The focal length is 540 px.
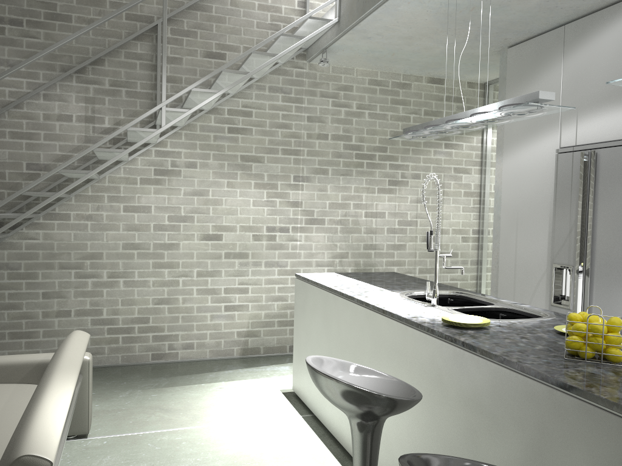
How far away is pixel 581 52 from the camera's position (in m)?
4.02

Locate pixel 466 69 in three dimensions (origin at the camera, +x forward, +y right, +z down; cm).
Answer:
(560, 162, -170)

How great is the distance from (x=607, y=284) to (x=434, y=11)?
91.7 inches

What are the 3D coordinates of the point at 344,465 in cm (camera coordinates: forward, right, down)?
(317, 19, 137)

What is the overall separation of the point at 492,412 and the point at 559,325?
70cm

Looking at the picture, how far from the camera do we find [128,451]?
328cm

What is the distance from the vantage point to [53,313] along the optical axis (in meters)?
4.82

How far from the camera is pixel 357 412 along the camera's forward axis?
191 cm

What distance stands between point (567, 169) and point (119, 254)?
12.7 ft

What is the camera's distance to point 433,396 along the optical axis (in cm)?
239

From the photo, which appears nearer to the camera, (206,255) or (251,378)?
(251,378)

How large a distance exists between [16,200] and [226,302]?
2080 millimetres

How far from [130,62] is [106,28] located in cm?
35

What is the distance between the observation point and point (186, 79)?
5.09m

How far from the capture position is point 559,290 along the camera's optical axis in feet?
13.8

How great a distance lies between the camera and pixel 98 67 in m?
4.84

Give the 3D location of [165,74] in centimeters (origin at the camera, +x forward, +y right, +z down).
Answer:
(415, -112, -122)

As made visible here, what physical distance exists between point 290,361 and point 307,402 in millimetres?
1254

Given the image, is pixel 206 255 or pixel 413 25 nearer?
pixel 413 25

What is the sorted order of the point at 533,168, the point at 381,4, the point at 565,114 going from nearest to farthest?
the point at 381,4, the point at 565,114, the point at 533,168

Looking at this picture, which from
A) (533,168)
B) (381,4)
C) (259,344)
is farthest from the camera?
(259,344)

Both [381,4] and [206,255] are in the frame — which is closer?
[381,4]

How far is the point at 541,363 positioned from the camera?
1.87 metres
